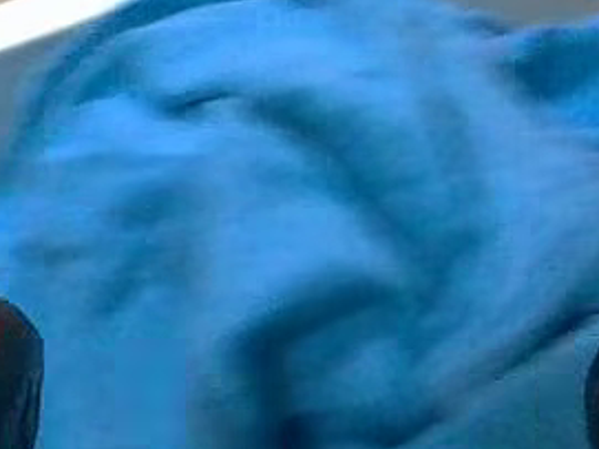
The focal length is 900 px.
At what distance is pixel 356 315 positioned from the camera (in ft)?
0.445

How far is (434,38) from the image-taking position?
0.619ft

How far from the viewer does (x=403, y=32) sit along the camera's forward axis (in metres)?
0.192

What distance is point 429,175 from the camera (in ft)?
0.498

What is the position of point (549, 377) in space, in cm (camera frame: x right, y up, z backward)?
(3.1, -1.9, -11.2)

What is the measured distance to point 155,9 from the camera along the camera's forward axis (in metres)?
0.263

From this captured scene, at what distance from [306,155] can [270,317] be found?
1.86 inches

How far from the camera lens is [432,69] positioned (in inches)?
6.97

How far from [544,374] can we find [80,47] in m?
0.185

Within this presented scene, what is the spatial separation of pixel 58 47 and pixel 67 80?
4.9 centimetres

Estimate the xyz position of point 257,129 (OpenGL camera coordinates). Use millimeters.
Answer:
(-8, 18, -178)

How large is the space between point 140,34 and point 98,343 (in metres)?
0.098

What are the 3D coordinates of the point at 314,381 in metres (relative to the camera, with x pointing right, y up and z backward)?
(0.002, -0.024, -0.133)

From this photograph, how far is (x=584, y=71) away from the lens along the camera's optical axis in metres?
0.244

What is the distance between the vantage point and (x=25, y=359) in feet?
0.307

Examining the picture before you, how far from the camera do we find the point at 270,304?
0.433 feet
